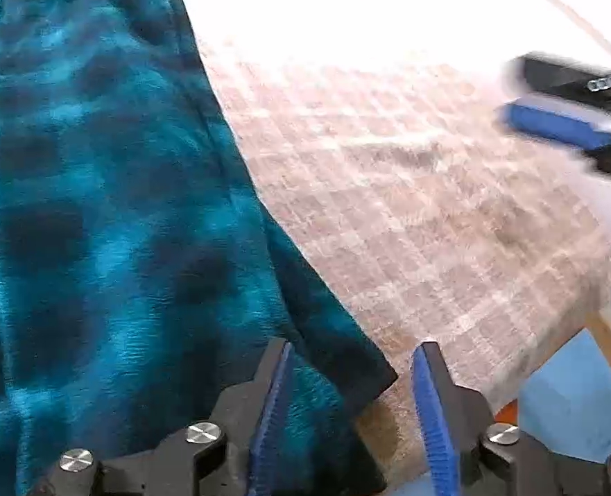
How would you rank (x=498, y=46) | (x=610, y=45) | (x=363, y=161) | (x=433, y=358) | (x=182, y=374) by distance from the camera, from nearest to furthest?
(x=433, y=358), (x=182, y=374), (x=363, y=161), (x=610, y=45), (x=498, y=46)

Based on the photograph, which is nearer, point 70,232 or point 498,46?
point 70,232

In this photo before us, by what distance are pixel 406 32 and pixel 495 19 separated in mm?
551

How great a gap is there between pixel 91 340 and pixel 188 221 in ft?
0.233

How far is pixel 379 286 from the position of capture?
0.800 ft

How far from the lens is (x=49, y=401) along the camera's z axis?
0.446ft

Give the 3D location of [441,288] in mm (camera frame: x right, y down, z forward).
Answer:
(84, 25, 258)

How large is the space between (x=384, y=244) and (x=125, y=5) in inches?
10.67

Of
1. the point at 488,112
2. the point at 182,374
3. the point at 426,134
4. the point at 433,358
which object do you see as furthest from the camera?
the point at 488,112

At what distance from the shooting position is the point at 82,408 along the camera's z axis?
13.7 centimetres

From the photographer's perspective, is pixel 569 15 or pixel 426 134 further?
pixel 569 15

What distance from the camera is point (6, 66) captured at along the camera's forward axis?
0.231m

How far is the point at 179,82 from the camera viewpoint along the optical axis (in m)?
0.255

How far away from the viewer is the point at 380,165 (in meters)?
0.325

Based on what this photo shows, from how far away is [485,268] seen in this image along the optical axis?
287mm

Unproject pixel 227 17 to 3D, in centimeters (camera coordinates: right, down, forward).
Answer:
(-9.0, -25.1, 42.0)

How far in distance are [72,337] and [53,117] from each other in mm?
137

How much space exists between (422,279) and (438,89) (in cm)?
32.5

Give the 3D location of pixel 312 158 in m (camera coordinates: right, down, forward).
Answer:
(0.004, -0.064, 0.303)

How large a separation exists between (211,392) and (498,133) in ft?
1.470

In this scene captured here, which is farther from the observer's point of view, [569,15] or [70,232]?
[569,15]

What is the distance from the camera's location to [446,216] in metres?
0.311

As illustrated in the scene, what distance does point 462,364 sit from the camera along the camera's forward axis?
8.81 inches
